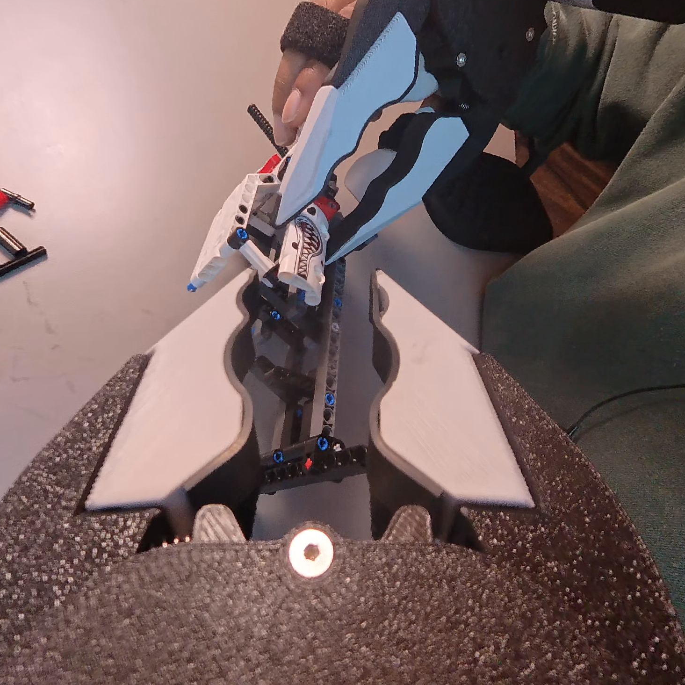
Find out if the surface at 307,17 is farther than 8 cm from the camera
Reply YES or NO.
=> YES
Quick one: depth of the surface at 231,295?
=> 11.3 cm
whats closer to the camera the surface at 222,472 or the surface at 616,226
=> the surface at 222,472
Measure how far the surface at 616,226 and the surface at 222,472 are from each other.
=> 30.5 cm
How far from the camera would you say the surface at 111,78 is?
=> 24.8 cm
